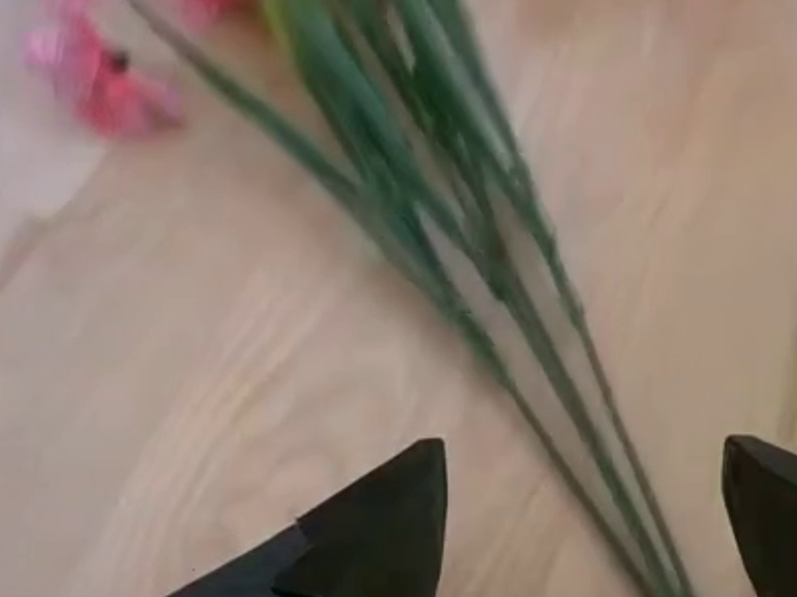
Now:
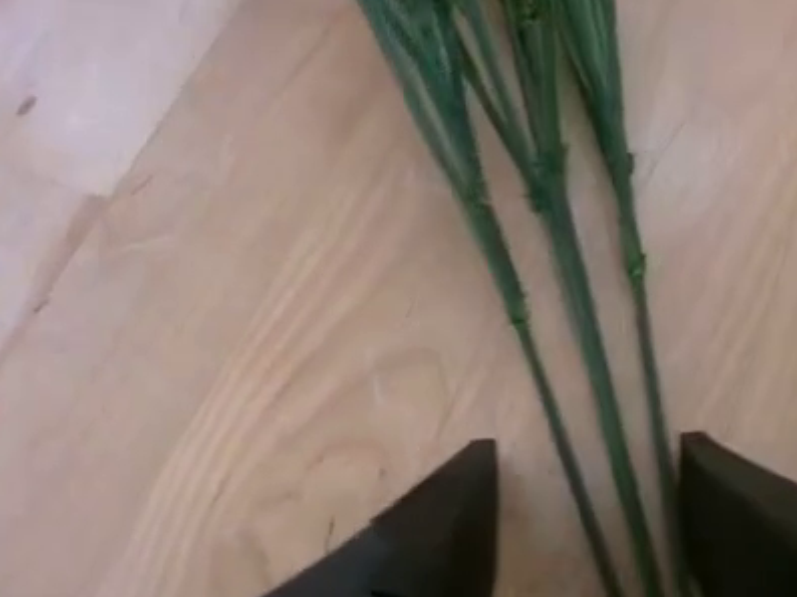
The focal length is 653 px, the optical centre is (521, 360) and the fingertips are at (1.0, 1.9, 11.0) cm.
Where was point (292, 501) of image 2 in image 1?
[259, 498]
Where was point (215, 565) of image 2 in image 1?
[187, 554]
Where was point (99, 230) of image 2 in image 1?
[44, 250]
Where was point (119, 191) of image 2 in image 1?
[64, 217]
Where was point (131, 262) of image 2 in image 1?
[82, 284]
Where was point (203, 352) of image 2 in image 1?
[166, 368]
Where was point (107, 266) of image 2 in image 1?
[56, 285]
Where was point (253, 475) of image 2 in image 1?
[222, 475]
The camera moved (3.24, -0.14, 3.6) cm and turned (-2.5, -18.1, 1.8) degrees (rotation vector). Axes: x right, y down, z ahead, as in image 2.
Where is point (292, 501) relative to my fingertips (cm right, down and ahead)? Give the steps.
Match in image 1: (259, 498)
Lens distortion: small
Without the rotation = (259, 498) rotated by (2.5, 18.1, -1.8) degrees = (483, 464)
Parallax in x = 483 - 292 = 191 px
Pixels from centre = 483 - 521 = -38 px
Depth = (focal length * move right - pixels from centre * move ahead) / parallax = (653 * 3.24 - (-38) * 3.6) / 191 = (2115.72 - (-136.8)) / 191 = 2252.52 / 191 = 11.8 cm
Right of the camera = (x - centre x) * depth / focal length = (292 - 521) * 11.8 / 653 = -4.1 cm
Down from the camera = (y - centre y) * depth / focal length = (501 - 360) * 11.8 / 653 = 2.5 cm
Offset = (right, down, depth) - fingertips = (-4.1, 2.5, 11.8) - (1.0, 1.9, 11.0) = (-5.1, 0.6, 0.8) cm
Between the fingers? no
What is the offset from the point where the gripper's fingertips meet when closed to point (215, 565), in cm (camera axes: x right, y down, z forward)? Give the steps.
Match in image 1: (187, 554)
Lens distortion: small
Without the rotation = (187, 554) rotated by (2.5, 18.1, -1.8) degrees = (425, 512)
Parallax in x = 425 - 215 = 210 px
Pixels from centre = 425 - 521 = -96 px
Depth = (focal length * move right - pixels from centre * move ahead) / parallax = (653 * 3.24 - (-96) * 3.6) / 210 = (2115.72 - (-345.6)) / 210 = 2461.32 / 210 = 11.7 cm
Right of the camera = (x - centre x) * depth / focal length = (215 - 521) * 11.7 / 653 = -5.5 cm
Down from the camera = (y - centre y) * depth / focal length = (565 - 360) * 11.7 / 653 = 3.7 cm
Offset = (right, down, depth) - fingertips = (-5.5, 3.7, 11.7) - (1.0, 1.9, 11.0) = (-6.5, 1.8, 0.7) cm
Between the fingers? no
